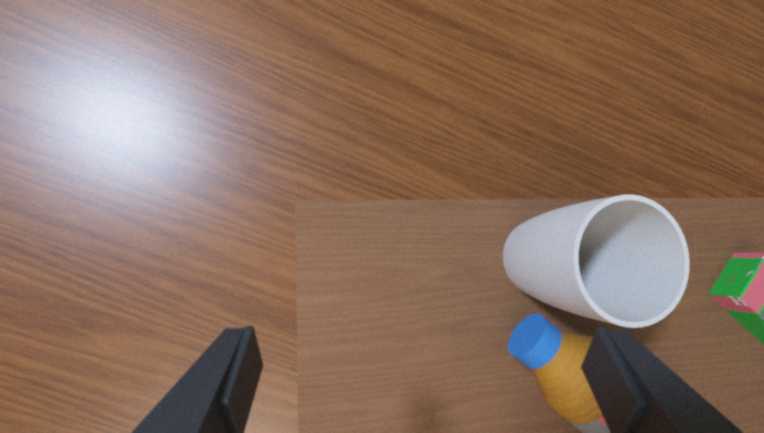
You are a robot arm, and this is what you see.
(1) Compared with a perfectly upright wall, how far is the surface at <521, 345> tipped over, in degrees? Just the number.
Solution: 0
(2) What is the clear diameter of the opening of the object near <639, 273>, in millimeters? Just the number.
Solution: 59
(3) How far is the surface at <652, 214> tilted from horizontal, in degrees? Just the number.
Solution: 90
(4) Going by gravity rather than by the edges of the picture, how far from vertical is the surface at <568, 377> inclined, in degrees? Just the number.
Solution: 56
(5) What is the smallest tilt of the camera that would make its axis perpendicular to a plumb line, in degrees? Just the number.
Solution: 79
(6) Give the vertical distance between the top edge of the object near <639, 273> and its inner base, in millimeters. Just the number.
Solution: 79
